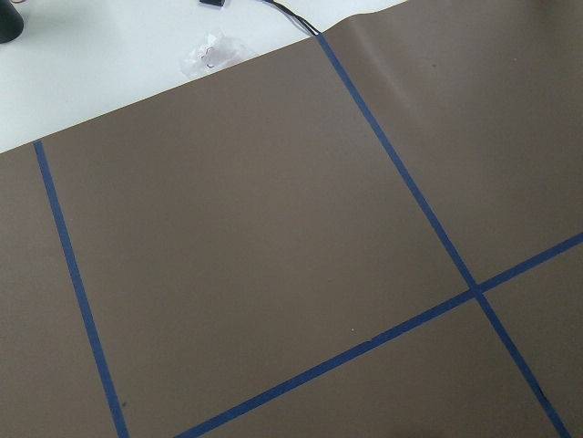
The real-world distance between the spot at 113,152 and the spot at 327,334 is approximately 34.6cm.
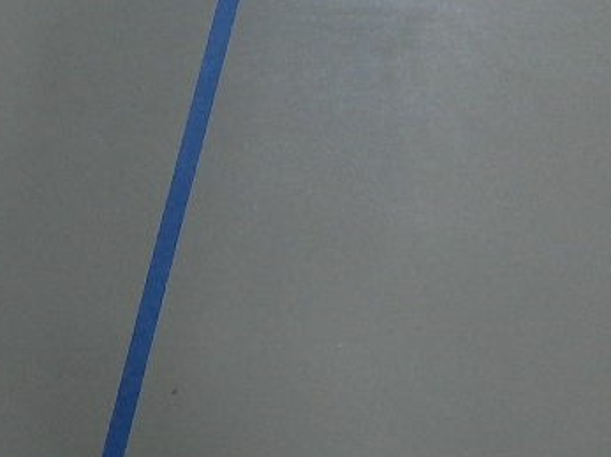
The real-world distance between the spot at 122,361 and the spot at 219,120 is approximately 12.5cm.
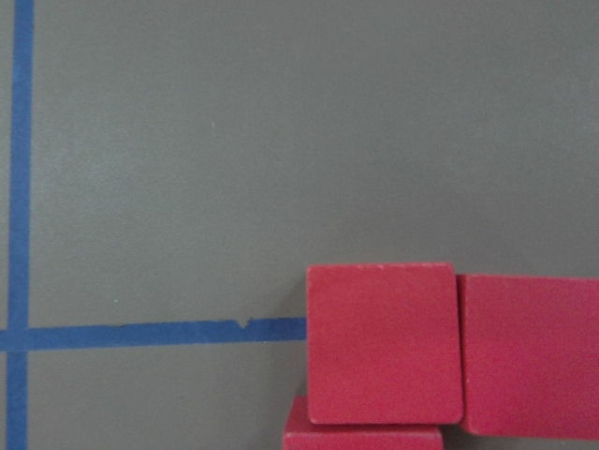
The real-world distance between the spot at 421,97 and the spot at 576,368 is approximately 13.0cm.
